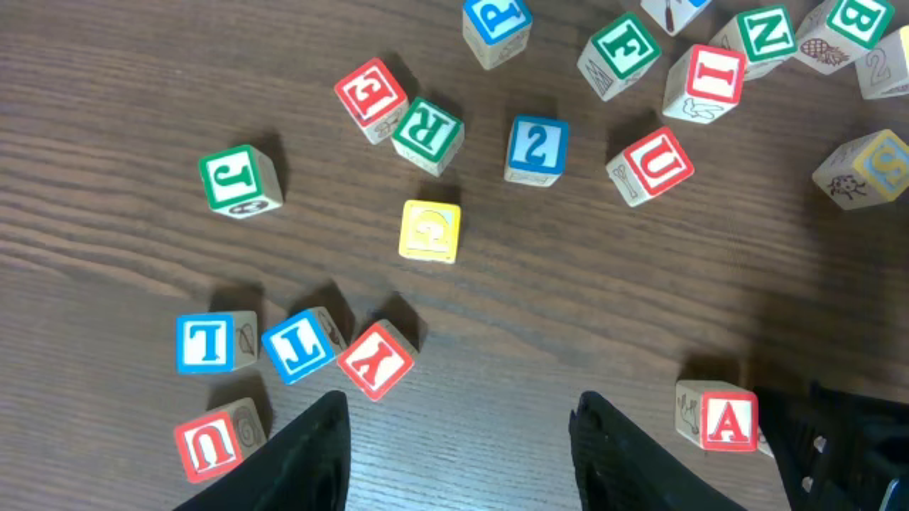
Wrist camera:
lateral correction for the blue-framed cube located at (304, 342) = Left
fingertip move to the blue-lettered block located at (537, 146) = Right by 4.3 centimetres, up by 1.6 centimetres and forward by 17.8 centimetres
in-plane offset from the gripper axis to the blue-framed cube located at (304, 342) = Left by 7.9 centimetres and down by 7.5 centimetres
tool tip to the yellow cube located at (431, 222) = 15.9 centimetres
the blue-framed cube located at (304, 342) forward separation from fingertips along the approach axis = 12.5 centimetres
